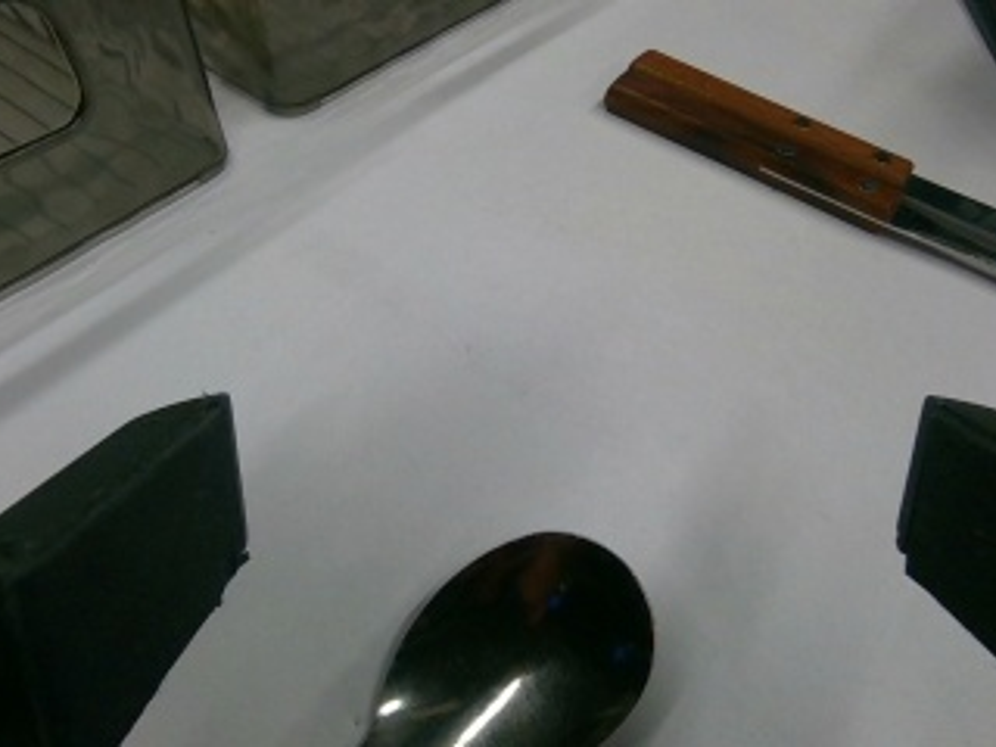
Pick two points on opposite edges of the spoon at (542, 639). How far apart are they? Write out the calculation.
Actual size ≈ 4.2 cm
Edges: (403, 639), (652, 639)
Size in pixels = 652 − 403 = 249 px
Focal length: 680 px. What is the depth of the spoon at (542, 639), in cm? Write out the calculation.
Depth = focal length × actual size / size in pixels = 680 × 4.2 / 249 = 11.5 cm
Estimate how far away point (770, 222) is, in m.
0.204
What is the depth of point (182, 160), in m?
0.186
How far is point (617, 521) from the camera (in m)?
0.143
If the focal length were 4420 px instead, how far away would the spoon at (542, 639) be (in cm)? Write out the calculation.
Depth = focal length × actual size / size in pixels = 4420 × 4.2 / 249 = 74.6 cm
